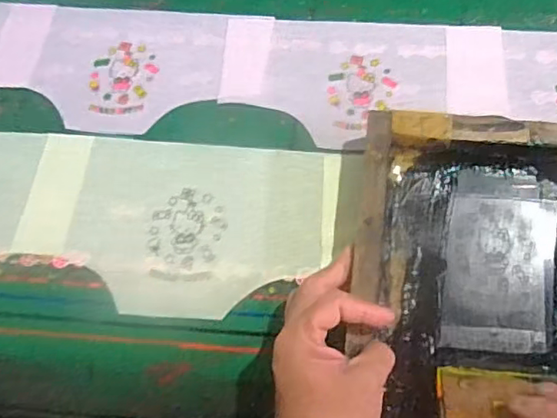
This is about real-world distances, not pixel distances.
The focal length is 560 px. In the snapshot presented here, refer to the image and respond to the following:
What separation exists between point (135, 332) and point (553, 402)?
358mm

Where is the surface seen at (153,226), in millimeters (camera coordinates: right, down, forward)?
(-118, 14, 577)

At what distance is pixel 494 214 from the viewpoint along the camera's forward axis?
514mm

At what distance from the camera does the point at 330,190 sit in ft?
1.818

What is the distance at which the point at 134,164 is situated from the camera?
60.0 centimetres

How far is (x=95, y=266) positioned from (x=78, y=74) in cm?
22.0

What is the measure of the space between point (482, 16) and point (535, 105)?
0.429 feet

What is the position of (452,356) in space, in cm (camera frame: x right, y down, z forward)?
(15.0, 12.6, 48.4)

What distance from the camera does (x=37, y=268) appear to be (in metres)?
0.588

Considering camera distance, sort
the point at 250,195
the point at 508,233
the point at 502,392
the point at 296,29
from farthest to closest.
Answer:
the point at 296,29
the point at 250,195
the point at 508,233
the point at 502,392

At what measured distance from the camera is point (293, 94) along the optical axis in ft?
1.964

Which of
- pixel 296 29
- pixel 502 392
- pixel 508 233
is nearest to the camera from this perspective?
pixel 502 392

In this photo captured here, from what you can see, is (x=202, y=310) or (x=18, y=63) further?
(x=18, y=63)

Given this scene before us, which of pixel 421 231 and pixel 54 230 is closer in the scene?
pixel 421 231

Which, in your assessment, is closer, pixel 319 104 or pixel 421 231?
pixel 421 231

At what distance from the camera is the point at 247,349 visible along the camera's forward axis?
525 millimetres

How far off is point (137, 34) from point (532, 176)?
0.466 meters

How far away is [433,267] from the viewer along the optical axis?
50.9 centimetres

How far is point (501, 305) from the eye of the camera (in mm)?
494

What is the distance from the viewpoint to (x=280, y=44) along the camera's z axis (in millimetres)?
623

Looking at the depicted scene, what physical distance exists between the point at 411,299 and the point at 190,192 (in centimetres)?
23.9

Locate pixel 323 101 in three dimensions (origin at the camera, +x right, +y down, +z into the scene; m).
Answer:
(0.049, -0.115, 0.589)

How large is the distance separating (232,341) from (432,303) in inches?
7.12
